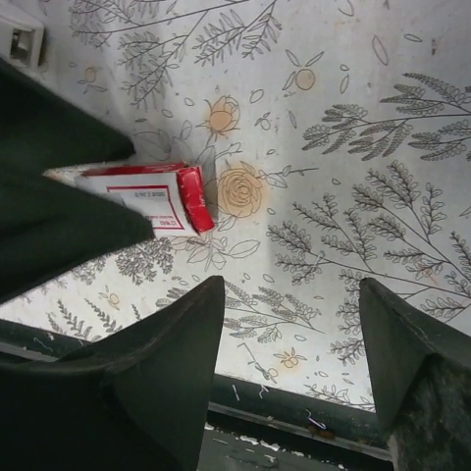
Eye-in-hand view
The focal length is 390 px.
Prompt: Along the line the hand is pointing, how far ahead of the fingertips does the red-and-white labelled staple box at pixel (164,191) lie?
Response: 61 millimeters.

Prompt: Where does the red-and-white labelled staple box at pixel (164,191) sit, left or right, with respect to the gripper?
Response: Left.

